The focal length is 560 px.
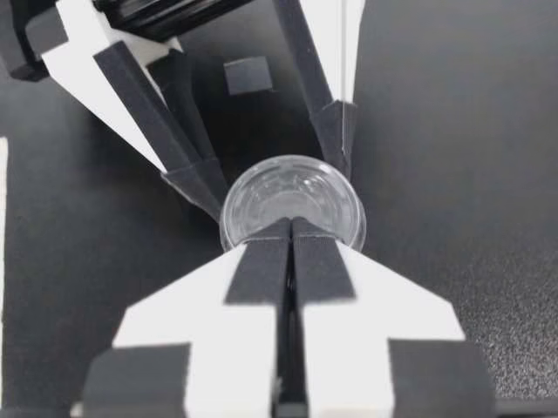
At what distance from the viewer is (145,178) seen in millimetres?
218

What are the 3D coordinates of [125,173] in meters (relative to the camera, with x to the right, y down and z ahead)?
(-0.067, -0.013, 0.219)

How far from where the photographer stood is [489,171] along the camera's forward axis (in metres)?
0.216

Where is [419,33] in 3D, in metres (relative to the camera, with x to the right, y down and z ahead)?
(0.055, -0.078, 0.249)

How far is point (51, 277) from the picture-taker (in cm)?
20.0

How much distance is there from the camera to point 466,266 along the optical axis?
0.198m

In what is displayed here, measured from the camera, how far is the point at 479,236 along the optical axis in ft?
0.668

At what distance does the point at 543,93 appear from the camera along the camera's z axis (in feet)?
0.762

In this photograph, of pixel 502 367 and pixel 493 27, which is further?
pixel 493 27

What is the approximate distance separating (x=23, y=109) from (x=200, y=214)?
9.4 cm

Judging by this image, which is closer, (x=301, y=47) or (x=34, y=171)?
(x=301, y=47)

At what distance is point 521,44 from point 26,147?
215 mm

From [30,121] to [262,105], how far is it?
98 mm

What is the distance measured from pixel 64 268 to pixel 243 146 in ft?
0.267

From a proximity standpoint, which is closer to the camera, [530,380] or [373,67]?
[530,380]

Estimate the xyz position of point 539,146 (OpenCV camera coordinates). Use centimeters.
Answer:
(9.6, -2.4, 22.1)

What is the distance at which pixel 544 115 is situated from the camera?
0.227 metres

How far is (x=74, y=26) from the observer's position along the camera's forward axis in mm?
155

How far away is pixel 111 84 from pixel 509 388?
15.6 centimetres

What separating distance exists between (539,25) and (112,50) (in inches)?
7.47

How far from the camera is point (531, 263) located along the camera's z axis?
198 millimetres
